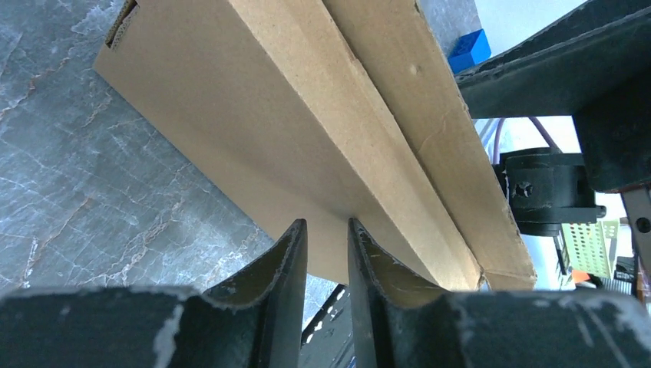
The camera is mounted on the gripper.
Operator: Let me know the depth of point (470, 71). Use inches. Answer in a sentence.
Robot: The camera sees point (470, 71) at a depth of 4.9 in.
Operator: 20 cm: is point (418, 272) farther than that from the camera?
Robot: nope
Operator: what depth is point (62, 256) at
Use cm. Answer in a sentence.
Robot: Measured from the camera, point (62, 256) is 16.4 cm away.
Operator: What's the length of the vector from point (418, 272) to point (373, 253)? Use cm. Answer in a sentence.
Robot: The direct distance between point (418, 272) and point (373, 253) works out to 6.3 cm.
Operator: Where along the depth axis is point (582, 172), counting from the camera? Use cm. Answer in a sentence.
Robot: From the viewpoint of this photo, point (582, 172) is 30.4 cm away.
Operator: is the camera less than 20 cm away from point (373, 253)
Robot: yep
